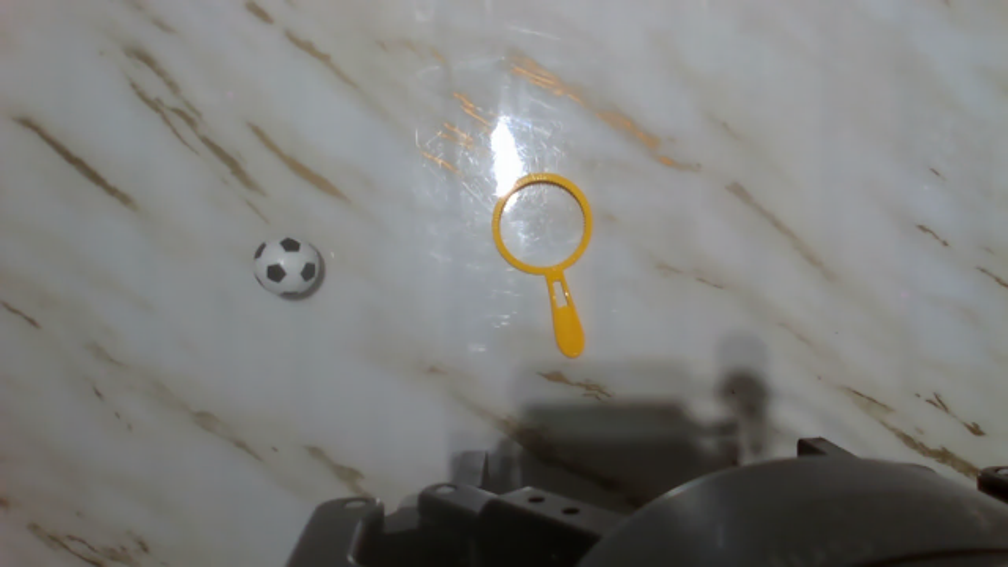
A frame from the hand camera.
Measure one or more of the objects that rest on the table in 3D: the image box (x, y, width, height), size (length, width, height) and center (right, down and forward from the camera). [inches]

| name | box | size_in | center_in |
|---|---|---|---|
| small soccer ball | [254, 238, 67, 60] | [1.3, 1.2, 1.3] | [-4.8, -0.4, 16.2] |

